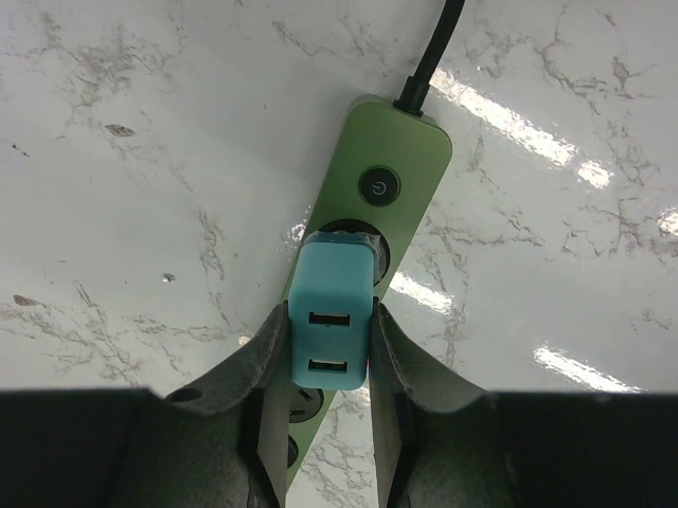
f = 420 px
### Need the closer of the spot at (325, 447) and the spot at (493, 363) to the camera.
the spot at (493, 363)

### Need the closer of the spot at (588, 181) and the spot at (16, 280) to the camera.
the spot at (588, 181)

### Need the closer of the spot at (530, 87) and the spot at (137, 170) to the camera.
the spot at (530, 87)

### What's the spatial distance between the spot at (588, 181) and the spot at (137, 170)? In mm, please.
around 220 mm

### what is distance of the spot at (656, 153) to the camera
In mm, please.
around 187 mm

